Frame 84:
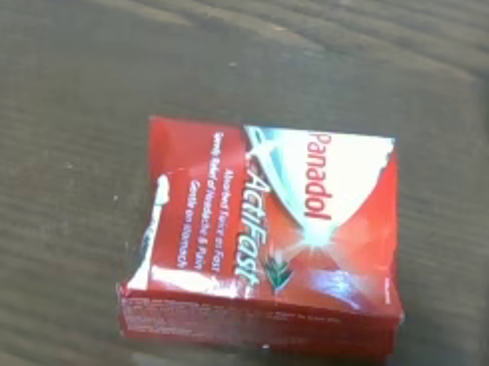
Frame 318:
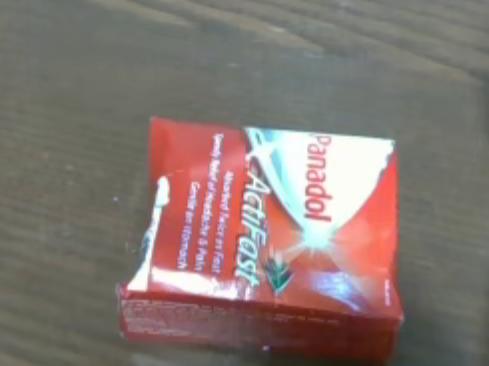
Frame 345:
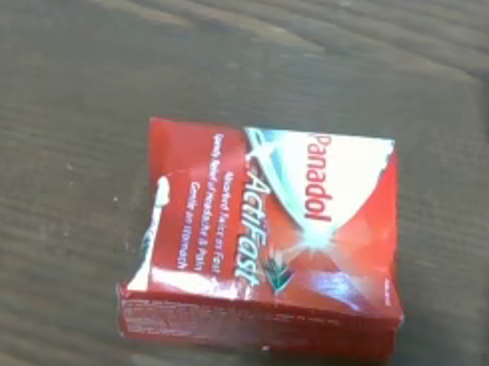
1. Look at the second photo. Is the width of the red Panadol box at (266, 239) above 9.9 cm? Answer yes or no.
No.
